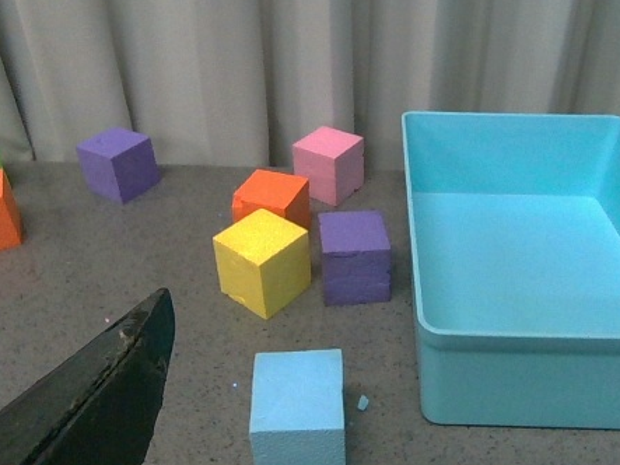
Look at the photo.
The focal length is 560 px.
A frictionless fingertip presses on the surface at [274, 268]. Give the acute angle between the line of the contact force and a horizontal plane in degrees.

approximately 2 deg

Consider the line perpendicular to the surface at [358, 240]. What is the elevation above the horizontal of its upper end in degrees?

approximately 87 deg

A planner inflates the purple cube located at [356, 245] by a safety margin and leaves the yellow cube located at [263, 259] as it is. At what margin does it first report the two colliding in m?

approximately 0.010 m

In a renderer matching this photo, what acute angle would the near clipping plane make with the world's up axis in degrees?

approximately 36 deg

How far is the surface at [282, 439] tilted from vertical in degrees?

approximately 5 deg

